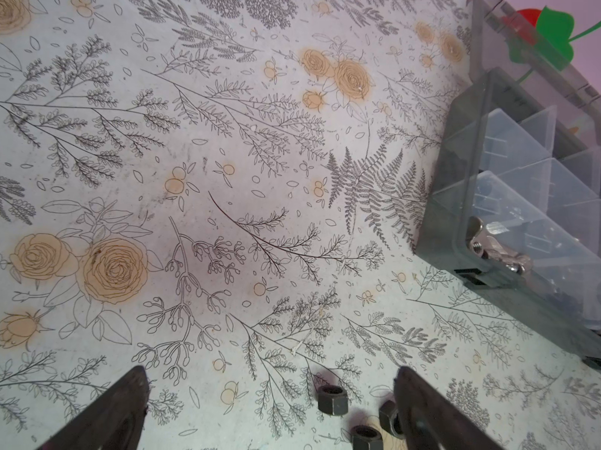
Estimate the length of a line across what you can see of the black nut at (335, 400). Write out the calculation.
True size ~ 2.1 cm
Edge pixels: (317, 400), (348, 400)
Size in pixels = 348 - 317 = 31 px
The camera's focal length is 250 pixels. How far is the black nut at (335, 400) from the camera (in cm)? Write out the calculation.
Distance from the camera = focal length * true size / size in pixels = 250 * 2.1 / 31 = 16.9 cm
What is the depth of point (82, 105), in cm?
17.5
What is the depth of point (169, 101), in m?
0.194
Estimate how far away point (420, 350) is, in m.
0.225
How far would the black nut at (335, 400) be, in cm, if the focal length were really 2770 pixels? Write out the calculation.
Distance from the camera = focal length * true size / size in pixels = 2770 * 2.1 / 31 = 187.6 cm
